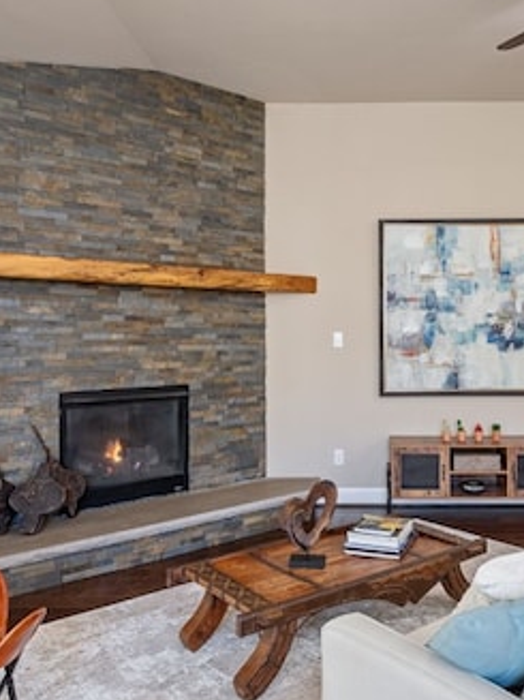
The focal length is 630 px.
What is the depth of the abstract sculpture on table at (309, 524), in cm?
247.3
